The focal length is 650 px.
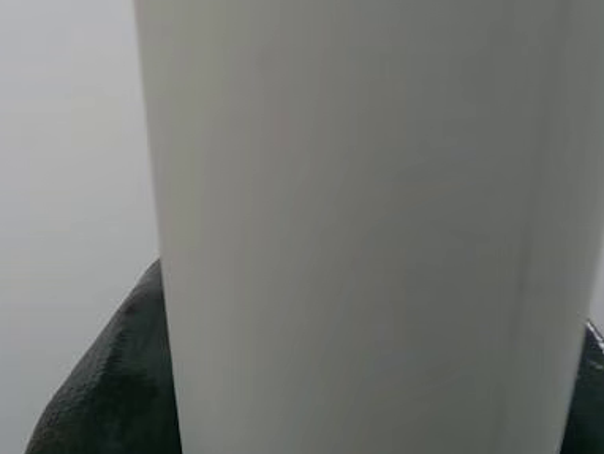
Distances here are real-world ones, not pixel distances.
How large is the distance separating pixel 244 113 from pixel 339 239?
14 mm

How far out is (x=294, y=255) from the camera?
0.200ft

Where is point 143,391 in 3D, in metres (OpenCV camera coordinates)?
(-0.015, 0.016, 0.061)

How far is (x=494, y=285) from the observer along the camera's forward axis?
0.062 metres

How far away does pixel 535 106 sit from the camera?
57mm

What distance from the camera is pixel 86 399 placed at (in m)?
0.061

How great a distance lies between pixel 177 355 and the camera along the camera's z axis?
62mm

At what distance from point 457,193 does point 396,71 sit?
0.012 m

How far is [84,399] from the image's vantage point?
62 millimetres

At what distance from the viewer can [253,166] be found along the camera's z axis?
0.197 feet

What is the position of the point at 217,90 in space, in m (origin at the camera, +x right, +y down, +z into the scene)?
(-0.008, -0.012, 0.059)

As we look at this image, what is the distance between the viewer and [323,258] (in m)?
0.061

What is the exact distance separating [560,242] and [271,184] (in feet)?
0.095

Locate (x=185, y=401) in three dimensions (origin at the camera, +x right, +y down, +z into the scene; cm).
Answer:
(-1.1, 1.7, 6.2)

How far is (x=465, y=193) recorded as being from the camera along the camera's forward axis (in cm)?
5.9

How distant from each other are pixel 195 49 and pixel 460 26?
23 millimetres
